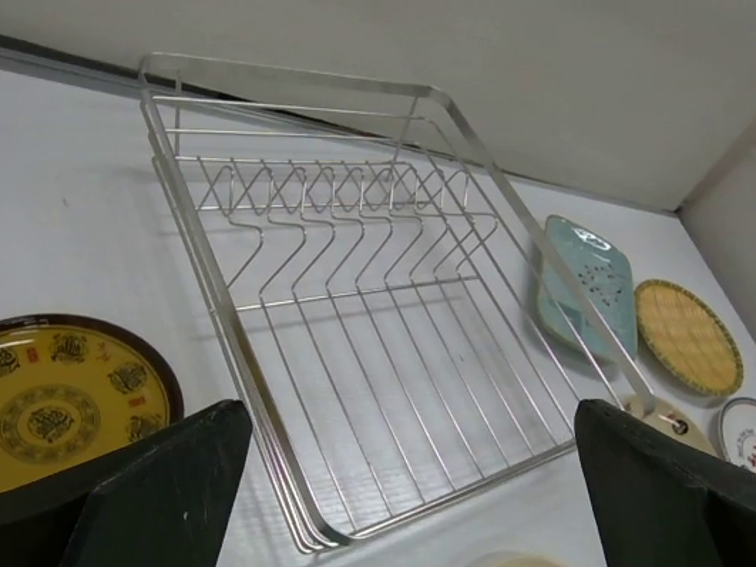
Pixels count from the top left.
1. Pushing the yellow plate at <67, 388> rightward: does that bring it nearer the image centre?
yes
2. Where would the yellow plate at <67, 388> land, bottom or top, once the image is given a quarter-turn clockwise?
top
